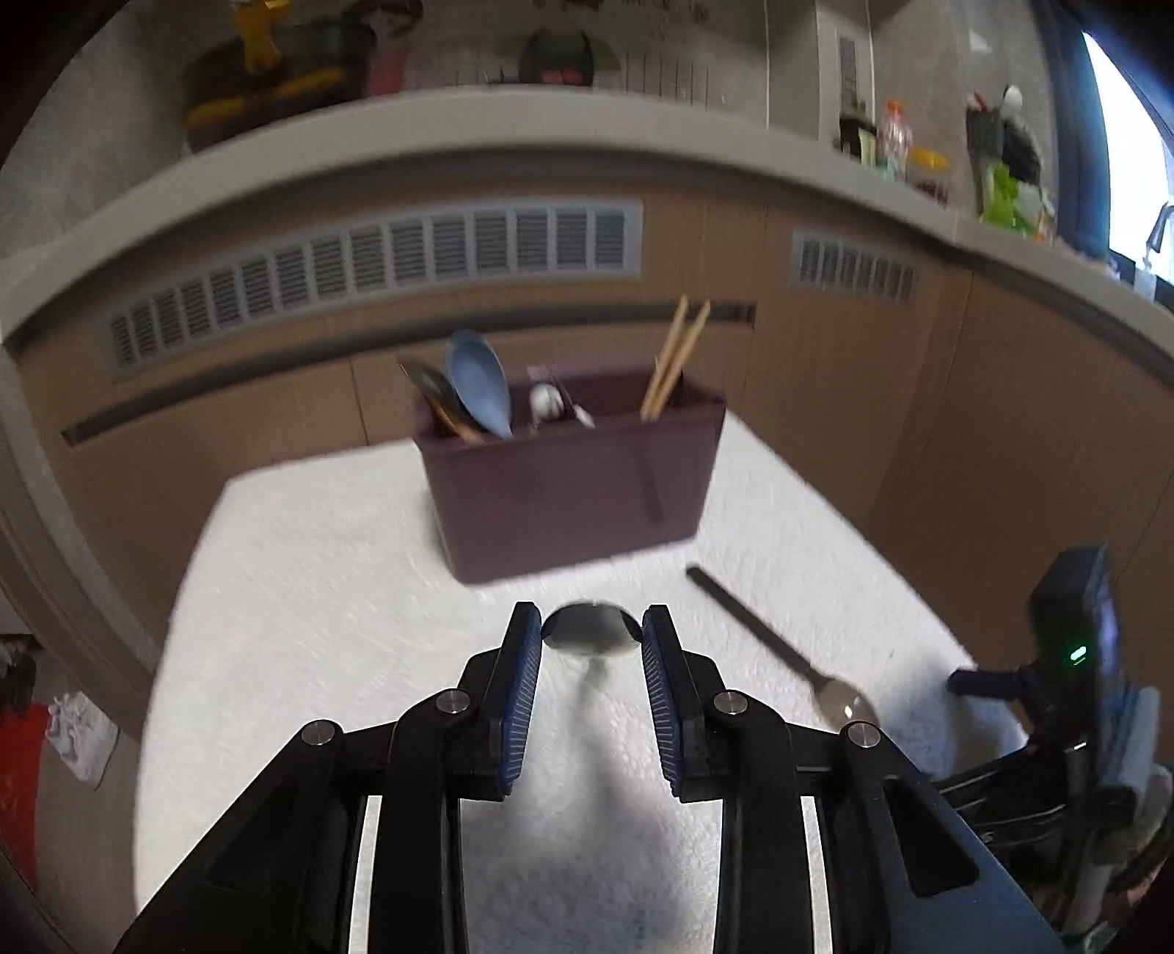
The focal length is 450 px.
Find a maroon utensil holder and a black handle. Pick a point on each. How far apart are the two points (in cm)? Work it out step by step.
Maroon utensil holder: pixel (560, 494), depth ≈ 26.0 cm
Black handle: pixel (715, 591), depth ≈ 28.2 cm
Gap in the image plane ≈ 11.7 cm
Depth gap = 28.2 - 26.0 = 2.2 cm
Distance = √(gap in the image plane² + depth gap²) = √(11.7² + 2.2²) = 11.9 cm
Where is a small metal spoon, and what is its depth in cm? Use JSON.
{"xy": [841, 704], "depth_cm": 20.9}
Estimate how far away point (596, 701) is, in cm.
21.9
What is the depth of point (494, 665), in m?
0.09
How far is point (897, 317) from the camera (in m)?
0.54
